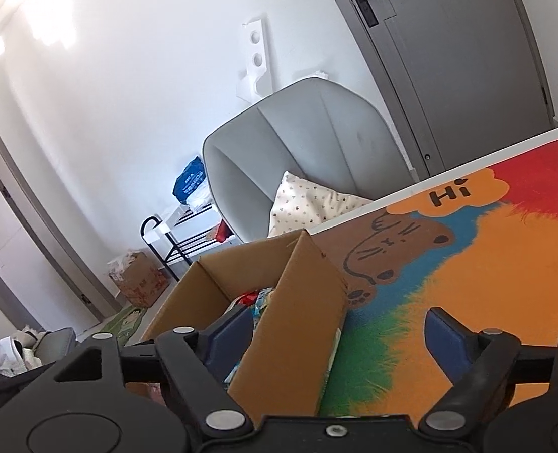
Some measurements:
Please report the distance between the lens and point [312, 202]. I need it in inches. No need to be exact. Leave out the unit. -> 35
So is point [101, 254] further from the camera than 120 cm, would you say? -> yes
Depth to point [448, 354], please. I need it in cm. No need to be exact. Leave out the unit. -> 10
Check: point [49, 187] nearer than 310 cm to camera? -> yes
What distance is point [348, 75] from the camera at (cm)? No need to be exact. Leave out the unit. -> 171
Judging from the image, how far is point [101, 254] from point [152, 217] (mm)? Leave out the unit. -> 676
